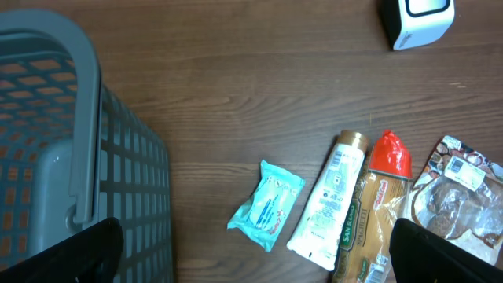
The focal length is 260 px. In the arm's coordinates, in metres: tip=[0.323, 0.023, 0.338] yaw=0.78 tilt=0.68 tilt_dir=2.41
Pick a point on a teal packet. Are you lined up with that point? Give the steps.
Teal packet: at (259, 217)
Spot straight below the gripper: (260, 208)
Gap right in the picture ≈ -0.001 m
Gap up in the picture ≈ -0.013 m
Picture right, in the arm's axes = (cos(yaw), sin(yaw)) = (cos(0.78), sin(0.78)) = (0.711, 0.703)
Picture up, in the arm's axes = (-sin(yaw), cos(yaw)) = (-0.703, 0.711)
Move = gap right × picture right + gap up × picture up = -0.001 × (0.711, 0.703) + (-0.013) × (-0.703, 0.711) = (0.008, -0.010) m
Goal = tip + move = (0.323, 0.023) + (0.008, -0.010) = (0.331, 0.013) m
Distance to move = √(0.008² + (-0.010)²) = 0.013 m
Lined up (within 0.02 m)? 0.013 < 0.02, so yes
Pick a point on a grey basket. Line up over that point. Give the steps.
Grey basket: at (84, 162)
Spot straight below the gripper: (260, 208)
Gap right in the picture ≈ -0.117 m
Gap up in the picture ≈ 0.035 m
Picture right, in the arm's axes = (cos(yaw), sin(yaw)) = (cos(0.78), sin(0.78)) = (0.711, 0.703)
Picture up, in the arm's axes = (-sin(yaw), cos(yaw)) = (-0.703, 0.711)
Move = gap right × picture right + gap up × picture up = -0.117 × (0.711, 0.703) + 0.035 × (-0.703, 0.711) = (-0.108, -0.057) m
Goal = tip + move = (0.323, 0.023) + (-0.108, -0.057) = (0.215, -0.034) m
Distance to move = √((-0.108)² + (-0.057)²) = 0.122 m
Lined up before the move (within 0.02 m)? 0.122 ≥ 0.02, so no
